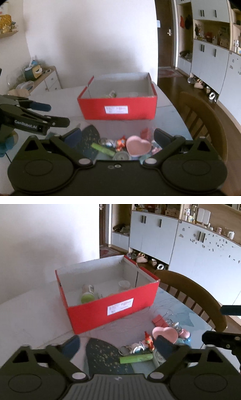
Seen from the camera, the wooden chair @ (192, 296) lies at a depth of 21 in.
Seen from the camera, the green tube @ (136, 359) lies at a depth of 11 in.
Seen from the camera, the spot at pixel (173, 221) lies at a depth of 61 in.
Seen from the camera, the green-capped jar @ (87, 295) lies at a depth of 15 in.
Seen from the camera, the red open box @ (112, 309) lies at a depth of 13 in.
